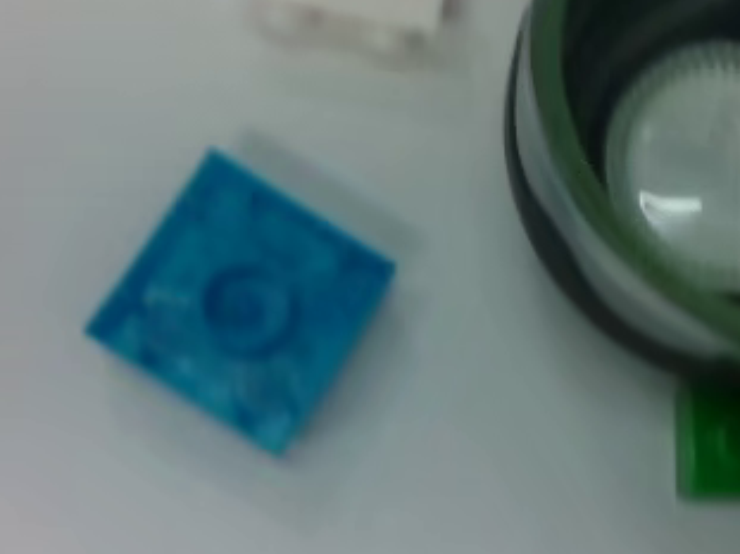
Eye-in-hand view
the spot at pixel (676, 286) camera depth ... 165 mm
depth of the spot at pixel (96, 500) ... 208 mm
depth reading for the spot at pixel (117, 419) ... 210 mm
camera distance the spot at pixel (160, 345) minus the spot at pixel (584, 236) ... 36 mm
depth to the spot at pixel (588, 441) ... 211 mm
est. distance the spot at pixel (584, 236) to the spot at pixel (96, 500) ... 82 mm
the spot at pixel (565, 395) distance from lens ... 212 mm
